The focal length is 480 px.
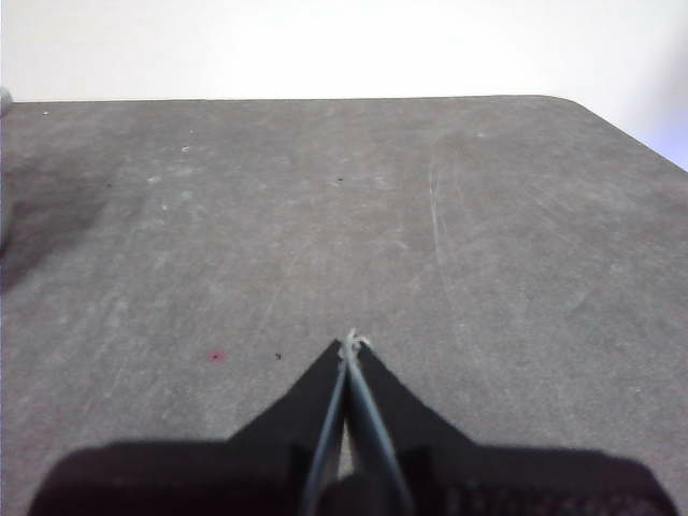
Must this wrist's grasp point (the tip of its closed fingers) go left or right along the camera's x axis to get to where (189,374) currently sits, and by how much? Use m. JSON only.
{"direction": "left", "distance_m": 0.093}

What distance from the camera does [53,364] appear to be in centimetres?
28.1

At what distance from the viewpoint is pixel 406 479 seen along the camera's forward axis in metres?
0.07

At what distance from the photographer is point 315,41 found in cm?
67.4

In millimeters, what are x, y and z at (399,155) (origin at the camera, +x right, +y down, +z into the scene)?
(53, -115, 551)

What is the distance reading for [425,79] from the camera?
2.354ft

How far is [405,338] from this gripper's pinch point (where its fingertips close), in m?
0.18

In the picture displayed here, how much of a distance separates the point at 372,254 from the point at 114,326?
0.618 feet

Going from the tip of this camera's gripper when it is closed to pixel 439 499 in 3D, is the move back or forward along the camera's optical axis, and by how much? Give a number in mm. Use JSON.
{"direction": "back", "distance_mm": 80}

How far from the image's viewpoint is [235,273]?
14.12 inches

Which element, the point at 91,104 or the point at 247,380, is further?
the point at 91,104

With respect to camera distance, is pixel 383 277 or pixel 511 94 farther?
pixel 511 94

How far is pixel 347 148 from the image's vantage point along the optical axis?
1.858ft

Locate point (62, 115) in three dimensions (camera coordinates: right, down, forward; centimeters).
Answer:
(-38.0, -18.5, 63.8)

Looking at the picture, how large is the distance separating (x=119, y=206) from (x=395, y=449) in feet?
1.40

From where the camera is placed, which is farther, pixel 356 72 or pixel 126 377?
pixel 356 72

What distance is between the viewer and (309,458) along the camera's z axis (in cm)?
7.1

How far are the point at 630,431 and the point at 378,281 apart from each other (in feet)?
0.58

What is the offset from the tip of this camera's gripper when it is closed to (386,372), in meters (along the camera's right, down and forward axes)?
(0.008, 0.000, -0.026)

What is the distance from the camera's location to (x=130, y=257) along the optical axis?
1.223ft

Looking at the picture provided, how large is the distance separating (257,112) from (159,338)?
1.444 feet

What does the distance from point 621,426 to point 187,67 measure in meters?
0.66

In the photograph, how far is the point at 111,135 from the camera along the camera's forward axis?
57.9 cm

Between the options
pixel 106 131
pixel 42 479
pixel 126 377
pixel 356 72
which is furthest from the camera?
pixel 356 72

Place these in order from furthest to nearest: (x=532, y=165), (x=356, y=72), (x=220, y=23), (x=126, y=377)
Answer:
(x=356, y=72) > (x=220, y=23) > (x=532, y=165) > (x=126, y=377)

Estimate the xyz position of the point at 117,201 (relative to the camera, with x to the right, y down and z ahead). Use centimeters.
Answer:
(-21.5, -5.0, 44.5)

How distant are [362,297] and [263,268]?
0.265ft
